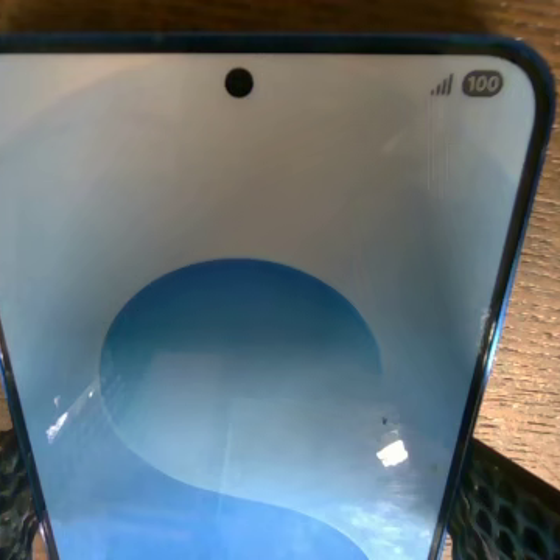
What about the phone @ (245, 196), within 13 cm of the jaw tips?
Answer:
yes
